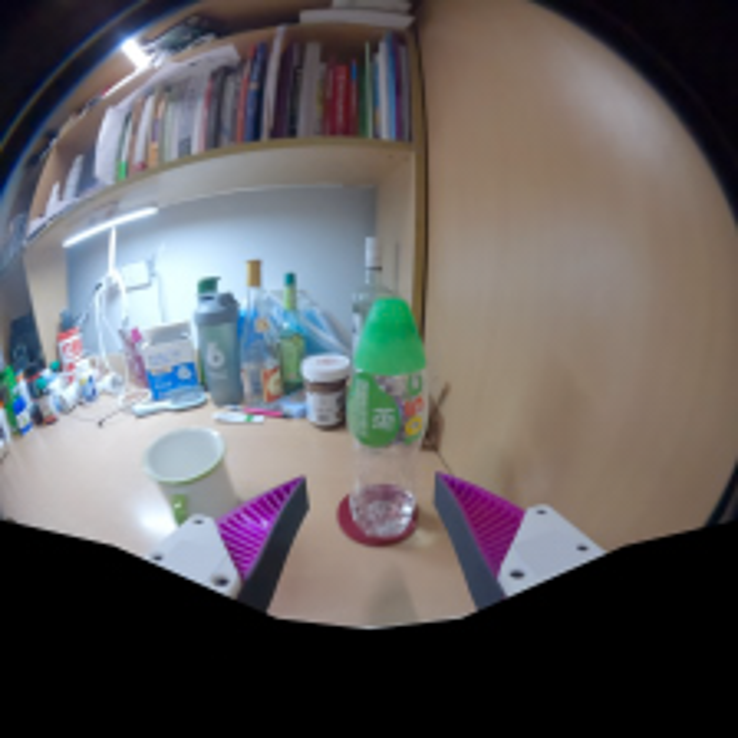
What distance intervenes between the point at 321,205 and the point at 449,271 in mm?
510

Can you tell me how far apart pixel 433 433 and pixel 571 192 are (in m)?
0.376

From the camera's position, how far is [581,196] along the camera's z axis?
0.130 metres

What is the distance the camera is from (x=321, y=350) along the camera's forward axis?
0.573 m

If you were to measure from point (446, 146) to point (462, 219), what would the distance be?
123 mm

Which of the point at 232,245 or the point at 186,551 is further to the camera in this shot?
the point at 232,245

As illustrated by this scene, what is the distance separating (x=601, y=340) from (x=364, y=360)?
0.552 ft

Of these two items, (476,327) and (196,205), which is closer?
(476,327)

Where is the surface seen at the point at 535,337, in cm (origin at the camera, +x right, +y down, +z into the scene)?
(13.9, -2.5, 21.2)

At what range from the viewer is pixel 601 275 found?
0.135 metres

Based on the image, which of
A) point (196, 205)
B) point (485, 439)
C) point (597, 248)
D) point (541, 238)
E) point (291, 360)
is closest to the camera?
point (597, 248)

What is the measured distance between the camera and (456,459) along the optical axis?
1.185 feet

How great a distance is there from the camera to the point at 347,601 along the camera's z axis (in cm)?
19.2

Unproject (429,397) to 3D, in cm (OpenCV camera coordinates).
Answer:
(9.4, 4.5, 43.8)

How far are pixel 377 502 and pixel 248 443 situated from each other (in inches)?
10.43

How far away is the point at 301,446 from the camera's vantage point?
0.421 m

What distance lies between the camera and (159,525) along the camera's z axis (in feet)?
0.747

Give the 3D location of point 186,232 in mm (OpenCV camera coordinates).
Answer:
(-512, -378, 615)

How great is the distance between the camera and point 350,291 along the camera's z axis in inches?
30.69

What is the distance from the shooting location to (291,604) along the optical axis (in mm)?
181

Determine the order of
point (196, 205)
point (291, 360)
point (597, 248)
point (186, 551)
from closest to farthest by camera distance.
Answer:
point (186, 551)
point (597, 248)
point (291, 360)
point (196, 205)

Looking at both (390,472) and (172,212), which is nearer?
(390,472)

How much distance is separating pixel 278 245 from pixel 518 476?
0.738 metres
